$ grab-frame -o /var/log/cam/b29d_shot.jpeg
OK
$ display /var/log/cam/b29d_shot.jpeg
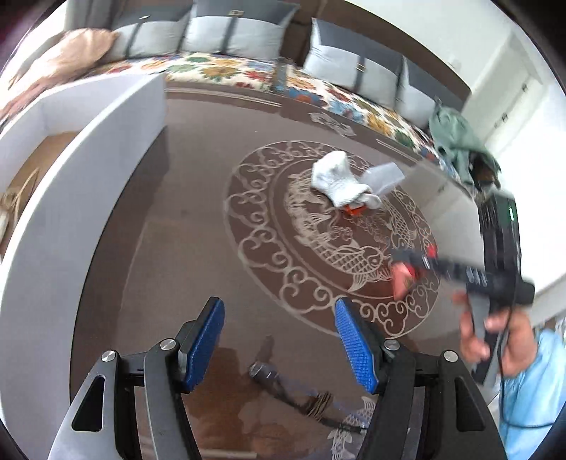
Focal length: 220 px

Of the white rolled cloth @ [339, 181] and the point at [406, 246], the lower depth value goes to the white rolled cloth @ [339, 181].
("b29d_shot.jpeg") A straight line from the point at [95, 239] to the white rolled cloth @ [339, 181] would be 28 centimetres long.
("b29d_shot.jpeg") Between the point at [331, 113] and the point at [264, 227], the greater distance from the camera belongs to the point at [331, 113].
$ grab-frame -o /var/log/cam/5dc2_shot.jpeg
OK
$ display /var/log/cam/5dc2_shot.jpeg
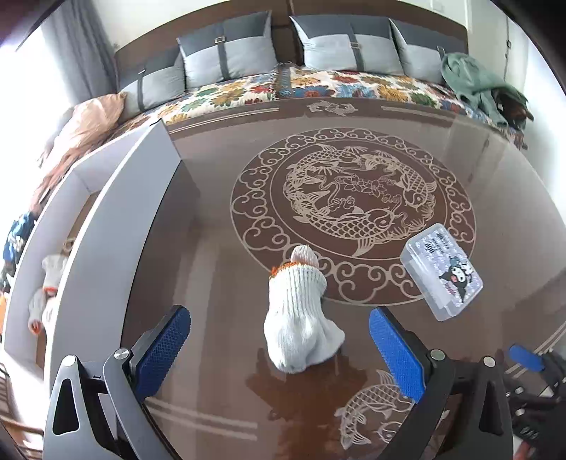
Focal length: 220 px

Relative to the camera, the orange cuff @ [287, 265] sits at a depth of 18 centimetres.
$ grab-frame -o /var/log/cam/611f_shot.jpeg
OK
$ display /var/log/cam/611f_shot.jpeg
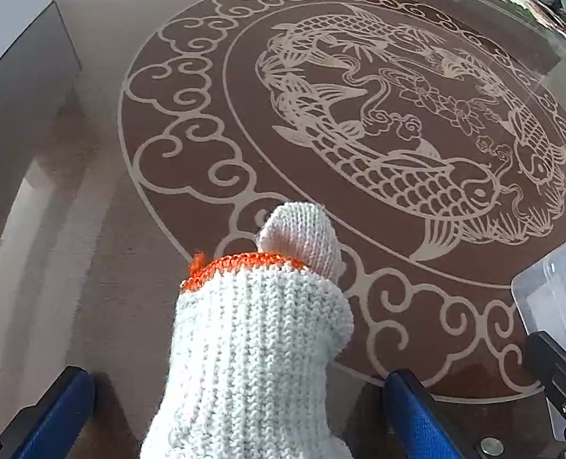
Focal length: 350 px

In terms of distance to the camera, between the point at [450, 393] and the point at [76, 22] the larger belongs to the point at [76, 22].
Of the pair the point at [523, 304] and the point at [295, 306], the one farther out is the point at [523, 304].
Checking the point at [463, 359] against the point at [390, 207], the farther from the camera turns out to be the point at [390, 207].
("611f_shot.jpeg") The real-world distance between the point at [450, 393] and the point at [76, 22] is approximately 33 centimetres.
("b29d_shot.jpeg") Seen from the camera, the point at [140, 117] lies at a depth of 19 centimetres.
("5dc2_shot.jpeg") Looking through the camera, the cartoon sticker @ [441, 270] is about 16 centimetres away.
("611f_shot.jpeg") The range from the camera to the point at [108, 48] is 18 centimetres.
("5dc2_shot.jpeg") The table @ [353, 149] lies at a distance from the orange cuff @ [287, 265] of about 25 centimetres.
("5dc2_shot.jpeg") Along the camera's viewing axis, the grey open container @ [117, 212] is 22 centimetres out.
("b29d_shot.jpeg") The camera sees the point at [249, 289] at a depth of 20 centimetres.
